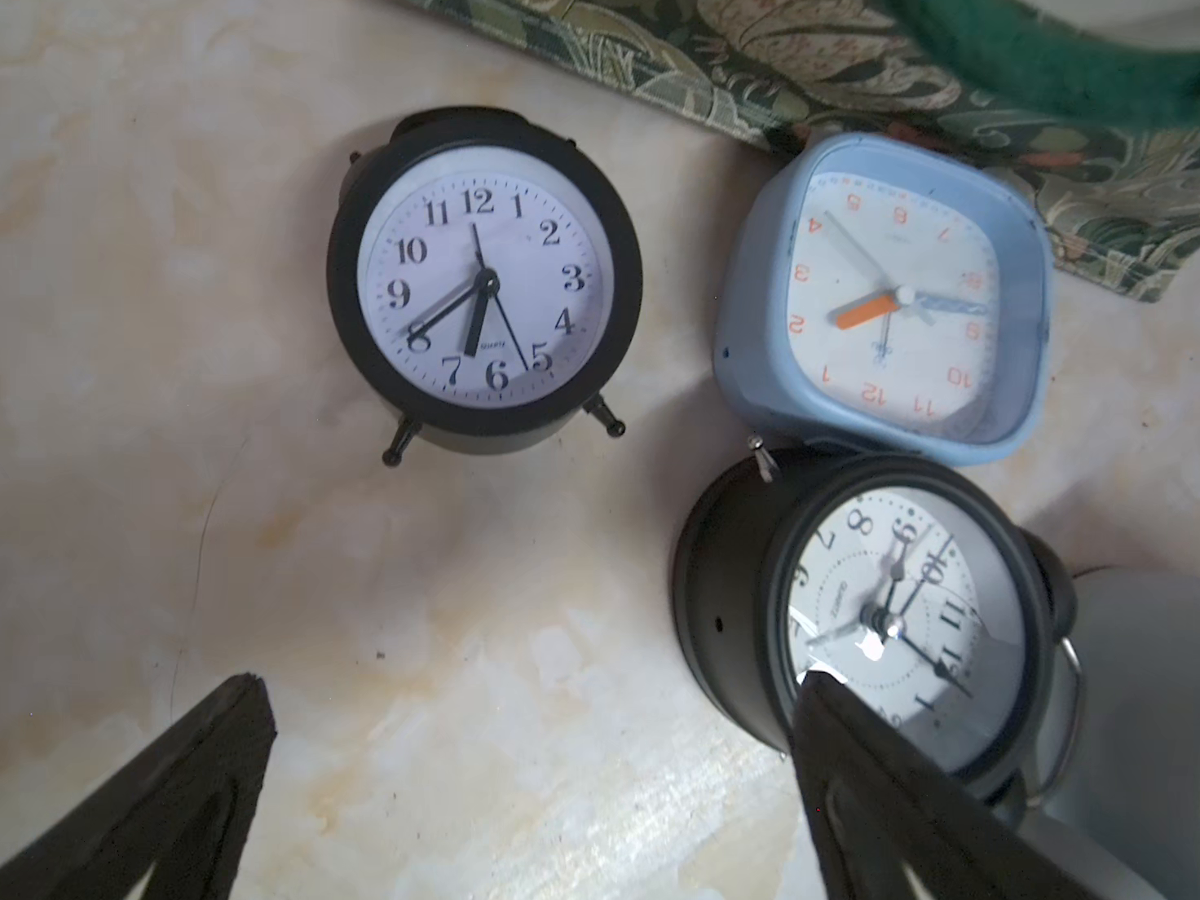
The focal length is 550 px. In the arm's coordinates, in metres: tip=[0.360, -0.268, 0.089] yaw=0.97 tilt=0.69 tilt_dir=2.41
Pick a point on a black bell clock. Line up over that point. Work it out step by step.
Black bell clock: at (893, 616)
Going straight down, the gripper lands at: (496, 629)
Error right in the picture ≈ 0.103 m
Error up in the picture ≈ 0.007 m
Picture right, in the arm's axes = (cos(yaw), sin(yaw)) = (cos(0.97), sin(0.97)) = (0.565, 0.825)
Picture up, in the arm's axes = (-sin(yaw), cos(yaw)) = (-0.825, 0.565)
Move = error right × picture right + error up × picture up = 0.103 × (0.565, 0.825) + 0.007 × (-0.825, 0.565) = (0.052, 0.089) m
Goal = tip + move = (0.360, -0.268) + (0.052, 0.089) = (0.412, -0.179) m
Length of the move = √(0.052² + 0.089²) = 0.103 m
Lined up already (within 0.02 m)? 0.103 ≥ 0.02, so no
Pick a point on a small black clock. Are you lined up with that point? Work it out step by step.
Small black clock: at (485, 282)
Going straight down, the gripper lands at: (496, 629)
Error right in the picture ≈ -0.006 m
Error up in the picture ≈ 0.092 m
Picture right, in the arm's axes = (cos(yaw), sin(yaw)) = (cos(0.97), sin(0.97)) = (0.565, 0.825)
Picture up, in the arm's axes = (-sin(yaw), cos(yaw)) = (-0.825, 0.565)
Move = error right × picture right + error up × picture up = -0.006 × (0.565, 0.825) + 0.092 × (-0.825, 0.565) = (-0.079, 0.047) m
Goal = tip + move = (0.360, -0.268) + (-0.079, 0.047) = (0.281, -0.221) m
Length of the move = √((-0.079)² + 0.047²) = 0.092 m
Lined up (within 0.02 m)? 0.092 ≥ 0.02, so no
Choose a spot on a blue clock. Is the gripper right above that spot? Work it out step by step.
Blue clock: at (884, 298)
Going straight down, the gripper lands at: (496, 629)
Error right in the picture ≈ 0.120 m
Error up in the picture ≈ 0.094 m
Picture right, in the arm's axes = (cos(yaw), sin(yaw)) = (cos(0.97), sin(0.97)) = (0.565, 0.825)
Picture up, in the arm's axes = (-sin(yaw), cos(yaw)) = (-0.825, 0.565)
Move = error right × picture right + error up × picture up = 0.120 × (0.565, 0.825) + 0.094 × (-0.825, 0.565) = (-0.010, 0.152) m
Goal = tip + move = (0.360, -0.268) + (-0.010, 0.152) = (0.350, -0.116) m
Length of the move = √((-0.010)² + 0.152²) = 0.152 m
Lined up (within 0.02 m)? 0.152 ≥ 0.02, so no
